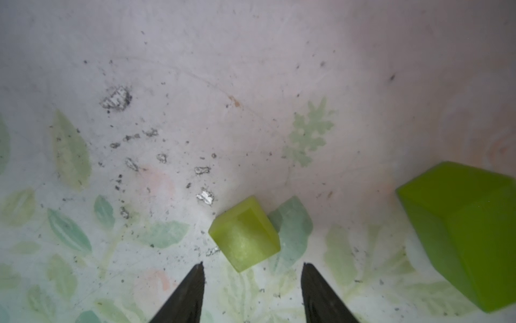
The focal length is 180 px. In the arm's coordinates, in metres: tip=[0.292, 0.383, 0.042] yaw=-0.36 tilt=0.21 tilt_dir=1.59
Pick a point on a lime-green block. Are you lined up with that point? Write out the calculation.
Lime-green block: at (244, 233)
Going straight down, the gripper lands at: (252, 261)
Offset right in the image ≈ -0.004 m
Offset up in the image ≈ 0.017 m
Image right, in the arm's axes = (cos(yaw), sin(yaw)) = (cos(-0.36), sin(-0.36)) = (0.936, -0.352)
Image up, in the arm's axes = (-sin(yaw), cos(yaw)) = (0.352, 0.936)
Move = offset right × image right + offset up × image up = -0.004 × (0.936, -0.352) + 0.017 × (0.352, 0.936) = (0.002, 0.017) m
New position = tip + move = (0.292, 0.383) + (0.002, 0.017) = (0.294, 0.400) m
Distance to move = √(0.002² + 0.017²) = 0.017 m
Lined up (within 0.02 m)? 0.017 < 0.02, so yes
